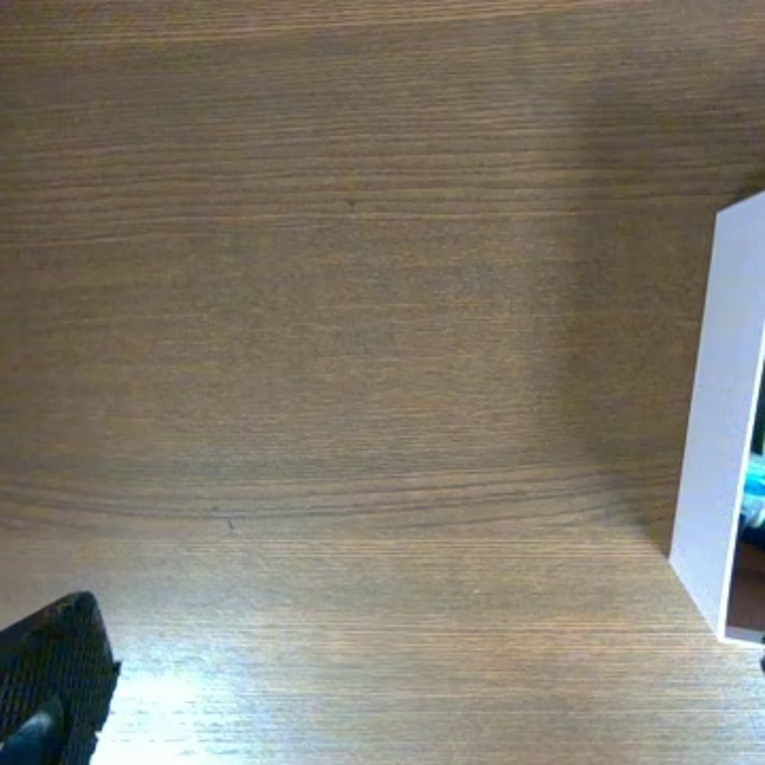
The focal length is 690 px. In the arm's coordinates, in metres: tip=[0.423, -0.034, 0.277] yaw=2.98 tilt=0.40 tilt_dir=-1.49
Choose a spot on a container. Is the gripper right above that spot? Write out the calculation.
Container: pixel (715, 426)
Spot straight below the gripper: (500, 409)
Offset right in the picture ≈ 0.101 m
Offset up in the picture ≈ 0.000 m
Picture right, in the arm's axes = (cos(yaw), sin(yaw)) = (cos(2.98), sin(2.98)) = (-0.987, 0.161)
Picture up, in the arm's axes = (-sin(yaw), cos(yaw)) = (-0.161, -0.987)
Move = offset right × picture right + offset up × picture up = 0.101 × (-0.987, 0.161) + 0.000 × (-0.161, -0.987) = (-0.100, 0.016) m
Goal = tip + move = (0.423, -0.034) + (-0.100, 0.016) = (0.323, -0.018) m
Distance to move = √((-0.100)² + 0.016²) = 0.101 m
Lined up (within 0.02 m)? 0.101 ≥ 0.02, so no
